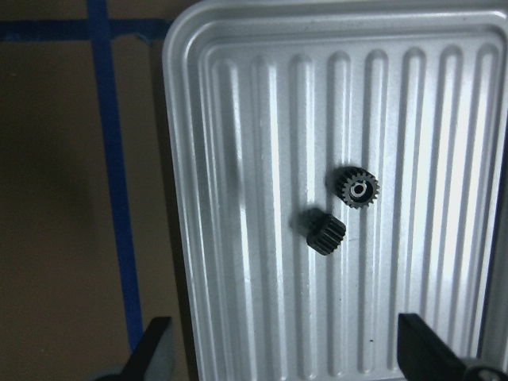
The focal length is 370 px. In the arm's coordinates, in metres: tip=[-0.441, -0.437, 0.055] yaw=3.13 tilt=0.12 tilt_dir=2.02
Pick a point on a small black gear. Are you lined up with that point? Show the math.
Small black gear: pixel (355, 186)
Where the gripper would land: (269, 262)
Offset right in the picture: about 0.047 m
Offset up in the picture: about 0.048 m
Picture right, in the arm's axes = (cos(yaw), sin(yaw)) = (cos(3.13), sin(3.13)) = (-1.000, 0.012)
Picture up, in the arm's axes = (-sin(yaw), cos(yaw)) = (-0.012, -1.000)
Move = offset right * picture right + offset up * picture up = 0.047 * (-1.000, 0.012) + 0.048 * (-0.012, -1.000) = (-0.048, -0.047) m
Target = tip + move = (-0.441, -0.437) + (-0.048, -0.047) = (-0.489, -0.484) m
Distance to move = sqrt((-0.048)^2 + (-0.047)^2) = 0.067 m
Lined up (within 0.02 m)? 0.067 >= 0.02, so no
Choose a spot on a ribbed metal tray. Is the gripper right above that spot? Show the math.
Ribbed metal tray: pixel (288, 91)
Where the gripper would land: (269, 262)
Offset right in the picture: about 0.011 m
Offset up in the picture: about 0.099 m
Picture right, in the arm's axes = (cos(yaw), sin(yaw)) = (cos(3.13), sin(3.13)) = (-1.000, 0.012)
Picture up, in the arm's axes = (-sin(yaw), cos(yaw)) = (-0.012, -1.000)
Move = offset right * picture right + offset up * picture up = 0.011 * (-1.000, 0.012) + 0.099 * (-0.012, -1.000) = (-0.012, -0.099) m
Target = tip + move = (-0.441, -0.437) + (-0.012, -0.099) = (-0.453, -0.536) m
Distance to move = sqrt((-0.012)^2 + (-0.099)^2) = 0.100 m
Lined up (within 0.02 m)? 0.100 >= 0.02, so no
